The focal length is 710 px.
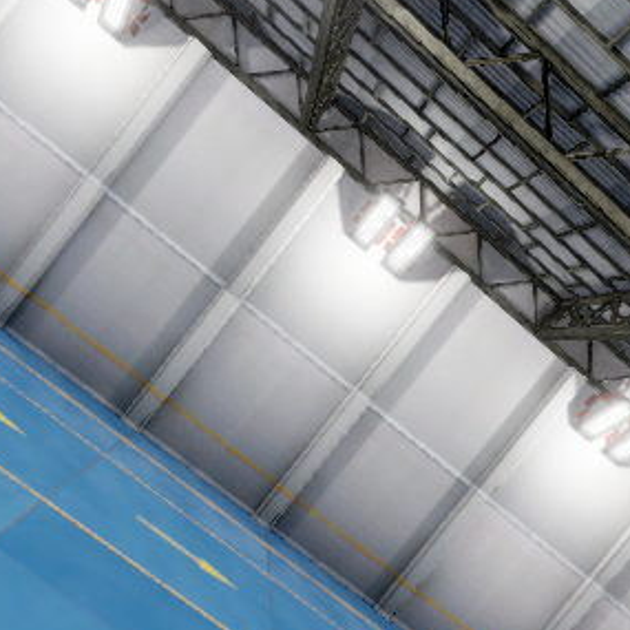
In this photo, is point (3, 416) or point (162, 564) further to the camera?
point (3, 416)

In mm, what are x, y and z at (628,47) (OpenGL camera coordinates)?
(3848, 3164, -9275)

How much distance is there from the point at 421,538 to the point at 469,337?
5297mm

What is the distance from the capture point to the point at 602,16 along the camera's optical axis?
919 cm

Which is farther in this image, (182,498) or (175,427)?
(175,427)

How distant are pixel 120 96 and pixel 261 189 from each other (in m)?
3.78

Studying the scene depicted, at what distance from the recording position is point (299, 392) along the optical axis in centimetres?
1747

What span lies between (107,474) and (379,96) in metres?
9.63

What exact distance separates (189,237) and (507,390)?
8.74 meters

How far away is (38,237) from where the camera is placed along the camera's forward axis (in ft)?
55.6

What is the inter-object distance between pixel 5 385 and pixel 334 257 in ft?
26.7

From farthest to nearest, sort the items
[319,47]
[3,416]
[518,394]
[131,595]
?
1. [518,394]
2. [319,47]
3. [3,416]
4. [131,595]

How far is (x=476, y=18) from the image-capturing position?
11.1 meters

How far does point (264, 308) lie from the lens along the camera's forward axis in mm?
17493

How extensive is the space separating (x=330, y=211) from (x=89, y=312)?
246 inches

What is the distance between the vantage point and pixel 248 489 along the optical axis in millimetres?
17272

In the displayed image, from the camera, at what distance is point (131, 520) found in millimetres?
11084

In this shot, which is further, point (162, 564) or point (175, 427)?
point (175, 427)

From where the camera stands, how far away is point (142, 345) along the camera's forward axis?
1723 cm

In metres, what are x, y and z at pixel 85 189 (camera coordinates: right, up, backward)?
(-5.27, 2.72, -17.05)

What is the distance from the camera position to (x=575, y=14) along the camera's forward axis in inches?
371

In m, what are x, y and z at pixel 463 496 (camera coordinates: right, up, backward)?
(3.83, -4.76, -17.69)

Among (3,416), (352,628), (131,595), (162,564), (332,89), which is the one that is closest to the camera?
(131,595)
